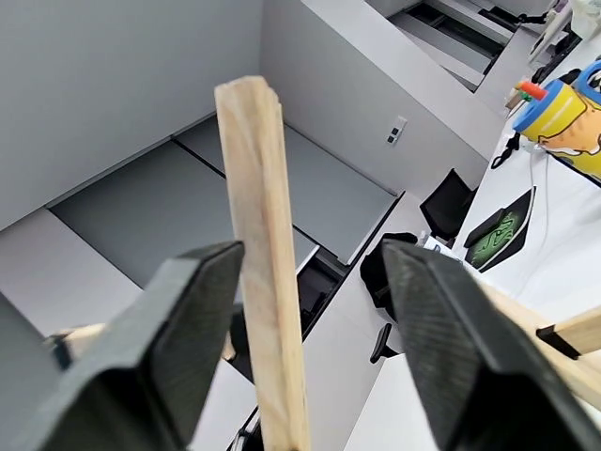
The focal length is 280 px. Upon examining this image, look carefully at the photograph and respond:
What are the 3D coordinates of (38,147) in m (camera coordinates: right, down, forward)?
(-1.484, -0.503, 1.569)

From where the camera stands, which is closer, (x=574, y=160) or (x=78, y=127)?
(x=574, y=160)

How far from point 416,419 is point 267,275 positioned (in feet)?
2.016

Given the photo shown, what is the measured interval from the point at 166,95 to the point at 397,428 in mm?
2399

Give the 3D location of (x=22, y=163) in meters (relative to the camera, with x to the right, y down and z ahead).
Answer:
(-1.551, -0.402, 1.538)

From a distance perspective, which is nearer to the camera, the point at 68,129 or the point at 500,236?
the point at 500,236

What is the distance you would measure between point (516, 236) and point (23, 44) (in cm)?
206.7

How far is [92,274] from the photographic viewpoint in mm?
1769

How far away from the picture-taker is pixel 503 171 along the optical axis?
1.135 metres

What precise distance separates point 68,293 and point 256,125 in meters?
2.147

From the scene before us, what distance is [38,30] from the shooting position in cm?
126.5

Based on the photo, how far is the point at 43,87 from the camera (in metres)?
1.422

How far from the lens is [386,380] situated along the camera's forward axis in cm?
80.1

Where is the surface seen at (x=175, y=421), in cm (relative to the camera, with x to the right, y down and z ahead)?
(-2.8, 3.9, 6.0)

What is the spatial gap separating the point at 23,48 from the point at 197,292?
1.942 meters

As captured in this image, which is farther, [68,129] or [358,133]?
[358,133]

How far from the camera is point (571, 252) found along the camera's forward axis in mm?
483

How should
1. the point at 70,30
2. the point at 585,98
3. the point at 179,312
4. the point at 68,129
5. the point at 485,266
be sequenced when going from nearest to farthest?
the point at 179,312 → the point at 585,98 → the point at 485,266 → the point at 70,30 → the point at 68,129

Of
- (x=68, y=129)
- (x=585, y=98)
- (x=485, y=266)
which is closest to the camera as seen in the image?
(x=585, y=98)

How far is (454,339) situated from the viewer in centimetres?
6.1

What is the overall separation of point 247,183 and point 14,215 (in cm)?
228.9

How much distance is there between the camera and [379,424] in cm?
67.7

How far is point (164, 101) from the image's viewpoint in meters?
2.096
